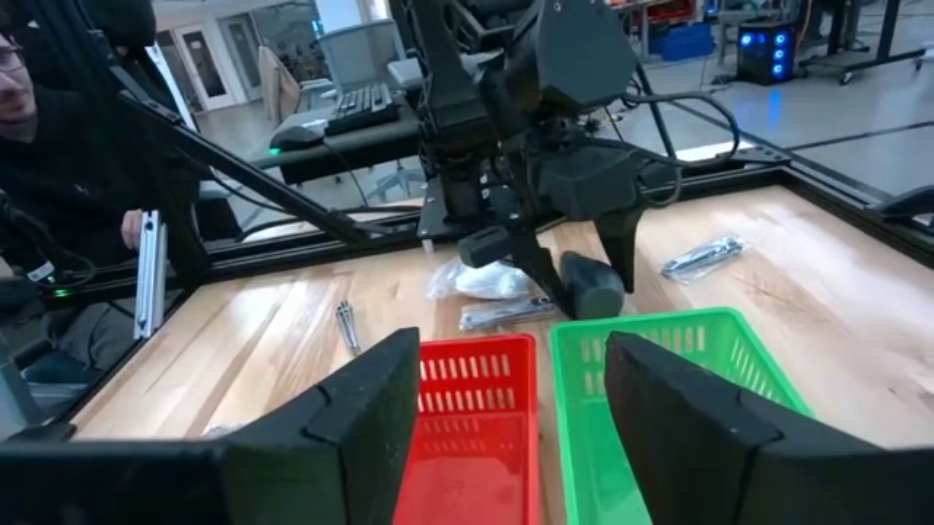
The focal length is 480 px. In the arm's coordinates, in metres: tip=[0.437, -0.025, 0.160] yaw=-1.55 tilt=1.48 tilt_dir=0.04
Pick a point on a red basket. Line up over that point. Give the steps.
Red basket: at (472, 467)
Going straight down, the gripper lands: below the picture
Error right in the picture ≈ -0.041 m
Error up in the picture ≈ 0.117 m
Picture right, in the arm's axes = (cos(yaw), sin(yaw)) = (cos(-1.55), sin(-1.55)) = (0.021, -1.000)
Picture up, in the arm's axes = (-sin(yaw), cos(yaw)) = (1.000, 0.021)
Move = error right · picture right + error up · picture up = -0.041 · (0.021, -1.000) + 0.117 · (1.000, 0.021) = (0.116, 0.043) m
New position = tip + move = (0.437, -0.025) + (0.116, 0.043) = (0.553, 0.018) m
Distance to move = √(0.116² + 0.043²) = 0.124 m
Already lined up (within 0.02 m)? 0.124 ≥ 0.02, so no
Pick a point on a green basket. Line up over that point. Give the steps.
Green basket: at (708, 336)
Going straight down, the gripper lands: below the picture
Error right in the picture ≈ 0.116 m
Error up in the picture ≈ 0.154 m
Picture right, in the arm's axes = (cos(yaw), sin(yaw)) = (cos(-1.55), sin(-1.55)) = (0.021, -1.000)
Picture up, in the arm's axes = (-sin(yaw), cos(yaw)) = (1.000, 0.021)
Move = error right · picture right + error up · picture up = 0.116 · (0.021, -1.000) + 0.154 · (1.000, 0.021) = (0.156, -0.113) m
New position = tip + move = (0.437, -0.025) + (0.156, -0.113) = (0.593, -0.138) m
Distance to move = √(0.156² + (-0.113)²) = 0.193 m
Already lined up (within 0.02 m)? 0.193 ≥ 0.02, so no
